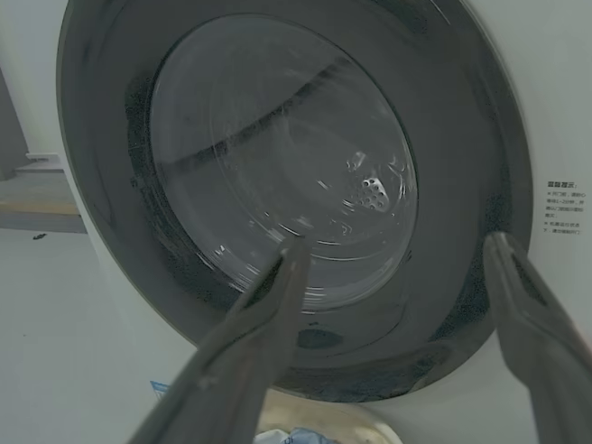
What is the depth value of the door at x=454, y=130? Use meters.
0.320 metres.
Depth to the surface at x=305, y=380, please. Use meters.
0.508 metres.
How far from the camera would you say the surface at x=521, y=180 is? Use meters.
0.299 metres.
